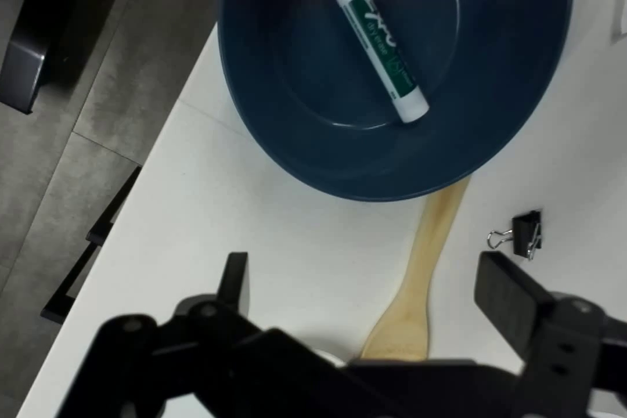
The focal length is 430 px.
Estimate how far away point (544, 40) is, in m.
0.219
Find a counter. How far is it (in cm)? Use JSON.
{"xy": [311, 244], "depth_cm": 32.7}
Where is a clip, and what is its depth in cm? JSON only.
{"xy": [527, 231], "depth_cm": 33.3}
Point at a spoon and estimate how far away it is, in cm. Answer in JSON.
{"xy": [425, 262], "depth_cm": 34.4}
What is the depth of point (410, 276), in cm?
34.8
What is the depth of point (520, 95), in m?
0.229
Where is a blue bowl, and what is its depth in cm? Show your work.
Position in the image: (503, 111)
Endpoints: (233, 101), (539, 101)
Apparent size = 539 - 233 = 306 px
Actual size ~ 15.8 cm
Distance = focal length * actual size / apparent size = 430 * 15.8 / 306 = 22.2 cm
